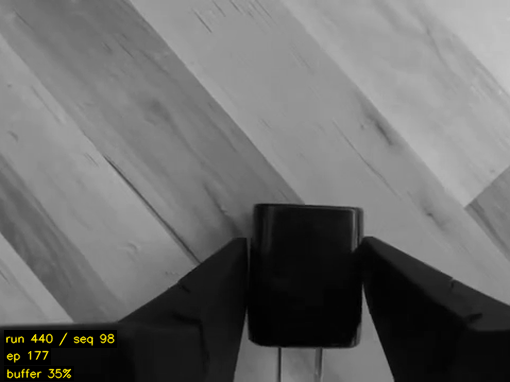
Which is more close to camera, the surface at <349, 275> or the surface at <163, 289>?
the surface at <349, 275>
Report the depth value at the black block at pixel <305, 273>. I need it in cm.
9.6 cm
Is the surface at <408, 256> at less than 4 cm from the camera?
no
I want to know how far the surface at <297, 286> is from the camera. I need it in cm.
9.6 cm
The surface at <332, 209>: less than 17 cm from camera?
yes
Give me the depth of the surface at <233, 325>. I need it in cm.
8.2 cm
